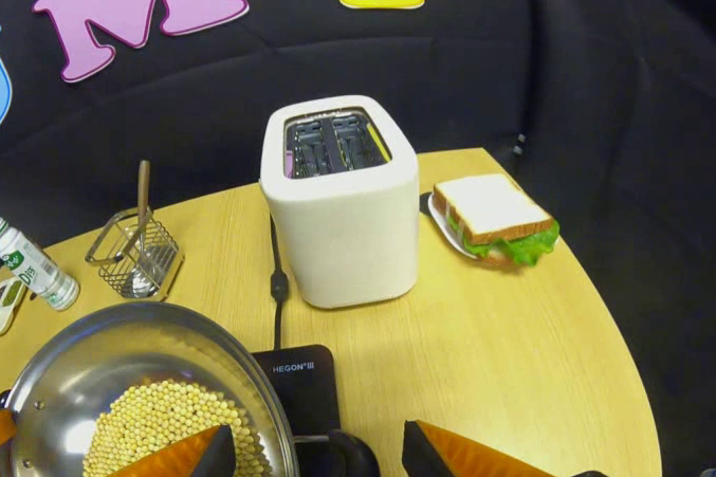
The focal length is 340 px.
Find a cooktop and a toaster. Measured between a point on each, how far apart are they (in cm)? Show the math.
Cooktop: pixel (303, 392), depth ≈ 24.4 cm
Toaster: pixel (342, 202), depth ≈ 22.8 cm
Gap in the image plane ≈ 15.9 cm
Depth gap = 24.4 - 22.8 = 1.6 cm
Straight-line distance = sqrt(gap in the image plane^2 + depth gap^2) = sqrt(15.9^2 + 1.6^2) = 16.0 cm
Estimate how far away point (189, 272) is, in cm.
43.2
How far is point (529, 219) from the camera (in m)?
0.297
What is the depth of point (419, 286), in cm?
33.4
